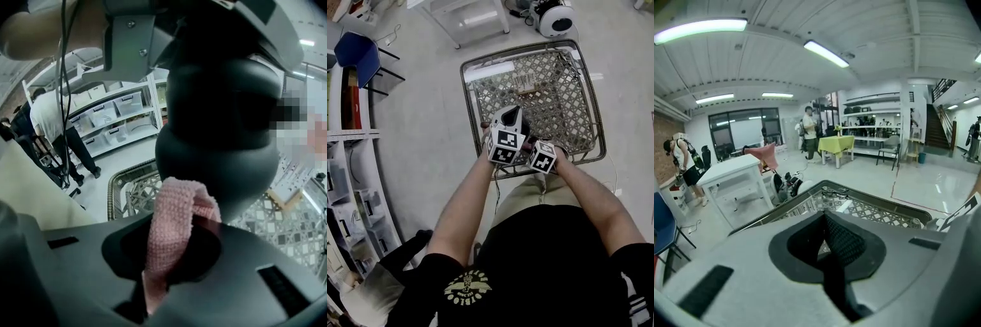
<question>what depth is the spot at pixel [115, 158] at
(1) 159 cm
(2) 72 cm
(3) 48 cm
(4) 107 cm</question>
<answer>1</answer>
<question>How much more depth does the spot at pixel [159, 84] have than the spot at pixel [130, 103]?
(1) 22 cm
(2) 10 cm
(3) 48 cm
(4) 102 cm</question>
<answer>1</answer>
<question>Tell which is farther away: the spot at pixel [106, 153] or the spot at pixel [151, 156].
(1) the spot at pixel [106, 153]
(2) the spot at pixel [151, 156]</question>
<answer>1</answer>
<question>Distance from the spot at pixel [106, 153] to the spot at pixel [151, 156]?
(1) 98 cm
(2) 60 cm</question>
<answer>1</answer>
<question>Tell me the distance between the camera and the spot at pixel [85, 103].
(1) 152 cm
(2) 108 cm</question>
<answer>2</answer>
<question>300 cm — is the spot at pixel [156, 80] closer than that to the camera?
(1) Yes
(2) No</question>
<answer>1</answer>
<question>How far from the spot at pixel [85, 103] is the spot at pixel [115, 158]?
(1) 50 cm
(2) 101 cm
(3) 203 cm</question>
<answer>2</answer>
